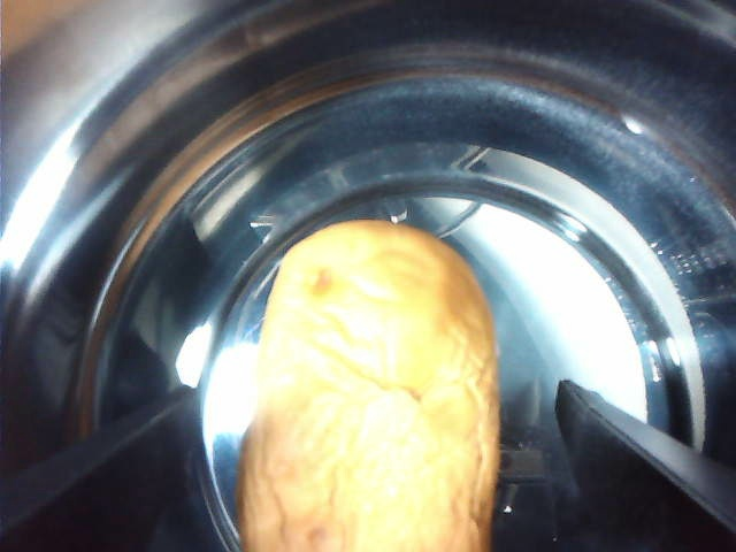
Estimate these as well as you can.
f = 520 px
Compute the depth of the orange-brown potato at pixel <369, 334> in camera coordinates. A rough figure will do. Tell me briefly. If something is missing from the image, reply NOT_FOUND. Close to 9 cm.
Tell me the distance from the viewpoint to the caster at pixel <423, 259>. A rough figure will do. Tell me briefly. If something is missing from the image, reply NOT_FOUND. NOT_FOUND
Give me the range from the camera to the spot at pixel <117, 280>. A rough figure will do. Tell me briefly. Approximately 12 cm.
